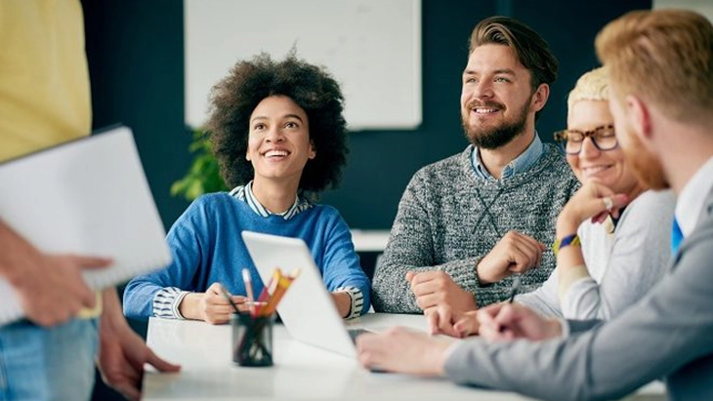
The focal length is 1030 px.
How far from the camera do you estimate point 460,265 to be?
2.66 metres

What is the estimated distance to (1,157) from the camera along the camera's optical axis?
4.95 feet

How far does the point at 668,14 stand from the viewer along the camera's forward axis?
59.5 inches

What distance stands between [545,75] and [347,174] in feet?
9.75

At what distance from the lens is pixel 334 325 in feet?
6.00

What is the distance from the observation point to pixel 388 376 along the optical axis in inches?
66.5

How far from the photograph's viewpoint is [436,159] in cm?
607

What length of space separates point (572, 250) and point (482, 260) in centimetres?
70

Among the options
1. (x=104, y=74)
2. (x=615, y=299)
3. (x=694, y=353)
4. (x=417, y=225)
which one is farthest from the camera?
(x=104, y=74)

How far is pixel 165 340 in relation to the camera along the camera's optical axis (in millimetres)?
2139

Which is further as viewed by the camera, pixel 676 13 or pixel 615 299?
pixel 615 299

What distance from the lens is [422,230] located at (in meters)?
2.93

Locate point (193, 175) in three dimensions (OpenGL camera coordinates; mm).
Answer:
(-878, 137, -5574)

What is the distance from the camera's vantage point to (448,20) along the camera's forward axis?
6059 mm

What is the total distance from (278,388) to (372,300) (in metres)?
1.15

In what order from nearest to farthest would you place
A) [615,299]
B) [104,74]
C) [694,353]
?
[694,353] < [615,299] < [104,74]

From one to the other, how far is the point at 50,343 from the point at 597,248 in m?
1.16

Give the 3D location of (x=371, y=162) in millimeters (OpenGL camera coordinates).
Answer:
(89, 223, -6051)

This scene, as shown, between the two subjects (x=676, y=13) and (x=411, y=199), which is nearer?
(x=676, y=13)

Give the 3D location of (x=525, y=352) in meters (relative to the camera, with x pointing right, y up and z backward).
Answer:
(0.24, -0.22, -1.47)

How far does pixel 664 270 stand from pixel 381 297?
0.97 m

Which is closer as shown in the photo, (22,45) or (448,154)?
(22,45)

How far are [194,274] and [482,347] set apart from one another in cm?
148
